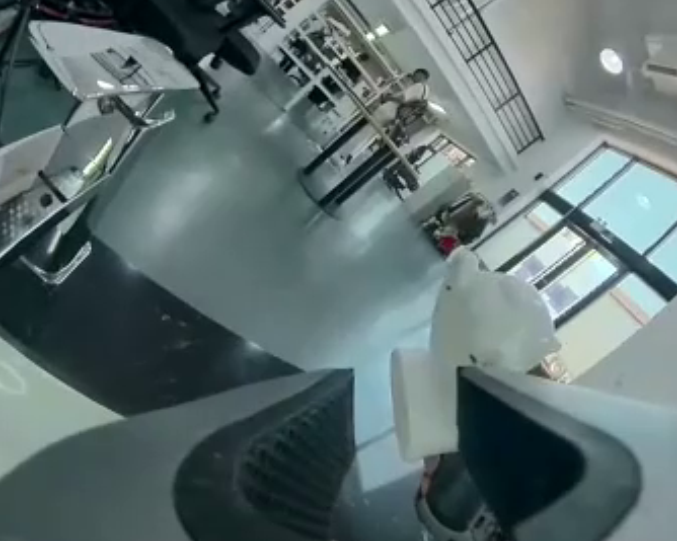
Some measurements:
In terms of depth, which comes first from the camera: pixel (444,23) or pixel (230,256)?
Pixel (230,256)
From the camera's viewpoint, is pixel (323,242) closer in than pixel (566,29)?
Yes
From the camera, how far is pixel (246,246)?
About 1.46 m
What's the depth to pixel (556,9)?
About 3.74 m
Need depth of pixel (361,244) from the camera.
About 2.86 m
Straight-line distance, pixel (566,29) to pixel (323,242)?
About 6.91 m
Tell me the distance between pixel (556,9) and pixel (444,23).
About 2.55 m
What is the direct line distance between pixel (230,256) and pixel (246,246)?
About 0.15 m
